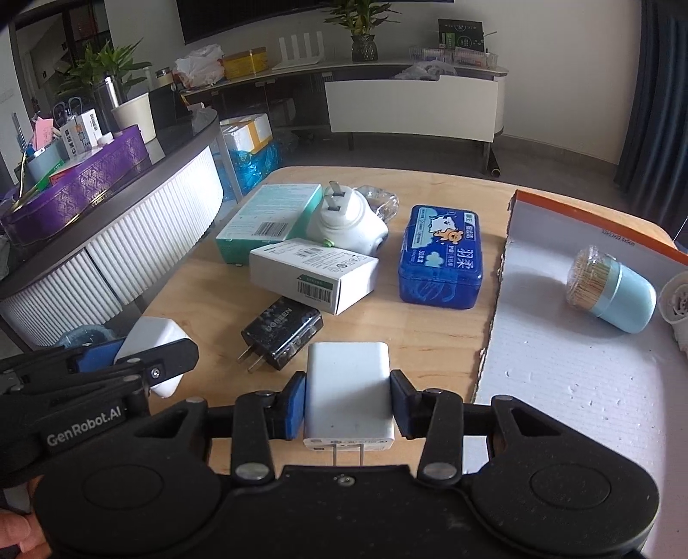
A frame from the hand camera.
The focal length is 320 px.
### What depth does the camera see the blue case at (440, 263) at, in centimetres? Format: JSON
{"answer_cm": 20.8}

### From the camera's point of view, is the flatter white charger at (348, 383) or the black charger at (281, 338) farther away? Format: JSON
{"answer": "black charger"}

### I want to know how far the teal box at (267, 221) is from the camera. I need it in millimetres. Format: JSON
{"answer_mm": 271}

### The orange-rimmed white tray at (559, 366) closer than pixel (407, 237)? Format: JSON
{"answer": true}

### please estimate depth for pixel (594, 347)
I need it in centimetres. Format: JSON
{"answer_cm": 17.8}

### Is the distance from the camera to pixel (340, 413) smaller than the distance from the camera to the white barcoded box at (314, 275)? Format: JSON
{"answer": true}

